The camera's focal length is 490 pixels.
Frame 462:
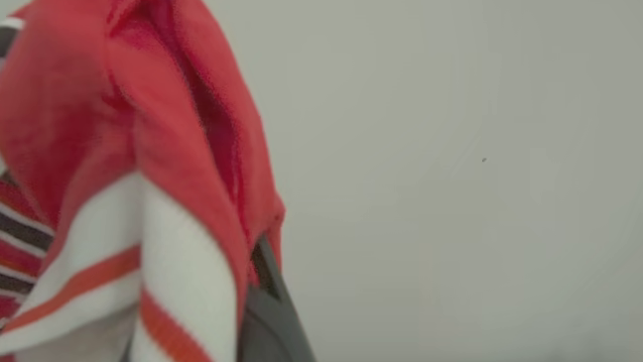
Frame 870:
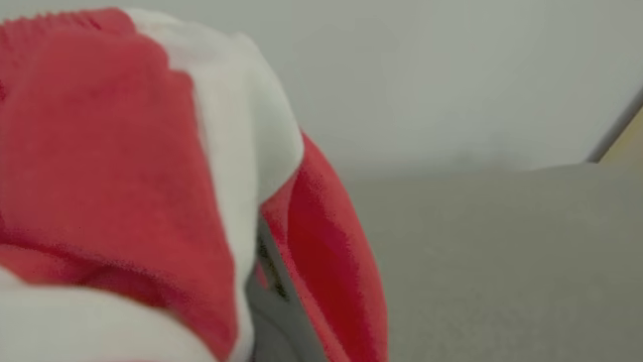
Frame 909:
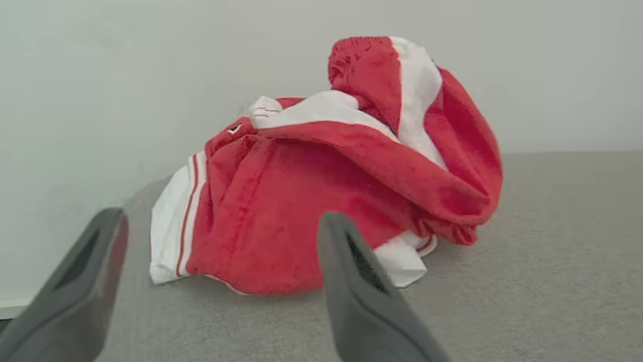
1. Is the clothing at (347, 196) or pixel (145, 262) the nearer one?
The clothing at (347, 196).
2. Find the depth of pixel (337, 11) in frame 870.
About 406 millimetres.
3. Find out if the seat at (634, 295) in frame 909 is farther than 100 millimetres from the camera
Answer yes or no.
Yes.
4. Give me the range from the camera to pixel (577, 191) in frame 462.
About 548 millimetres.
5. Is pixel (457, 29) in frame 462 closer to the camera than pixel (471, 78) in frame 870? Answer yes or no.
Yes.
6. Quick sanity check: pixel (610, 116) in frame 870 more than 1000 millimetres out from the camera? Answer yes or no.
No.
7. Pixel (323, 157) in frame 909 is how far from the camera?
About 301 millimetres.
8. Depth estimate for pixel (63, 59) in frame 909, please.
About 487 millimetres.
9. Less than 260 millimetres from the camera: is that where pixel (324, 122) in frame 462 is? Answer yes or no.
No.
